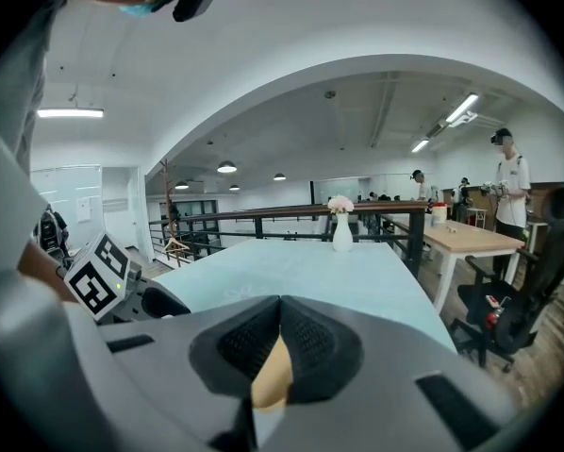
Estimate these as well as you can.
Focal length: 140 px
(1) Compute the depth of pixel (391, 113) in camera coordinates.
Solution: The distance from the camera to pixel (391, 113) is 271.2 centimeters.
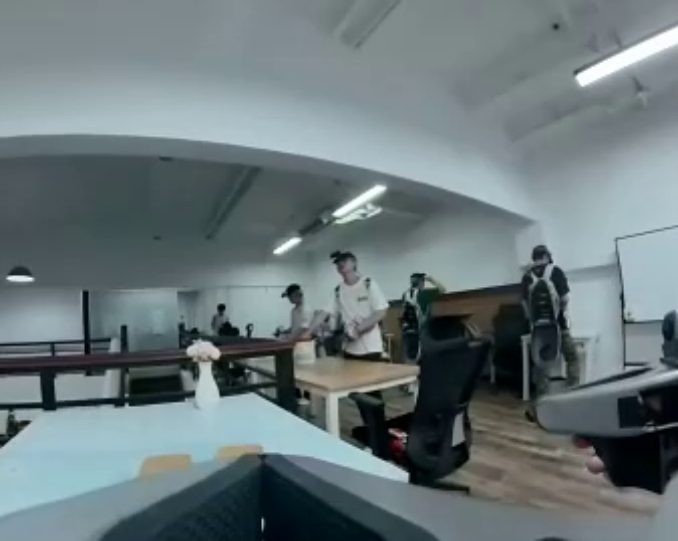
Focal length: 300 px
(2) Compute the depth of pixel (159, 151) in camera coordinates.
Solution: The distance from the camera to pixel (159, 151) is 151.8 centimeters.
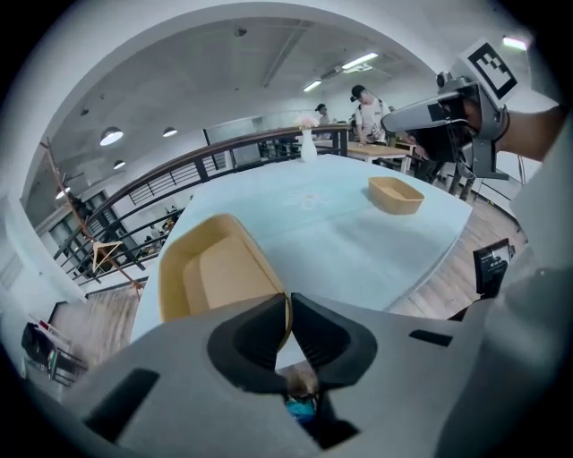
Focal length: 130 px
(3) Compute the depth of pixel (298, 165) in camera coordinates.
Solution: The distance from the camera to pixel (298, 165) is 76.3 centimeters.
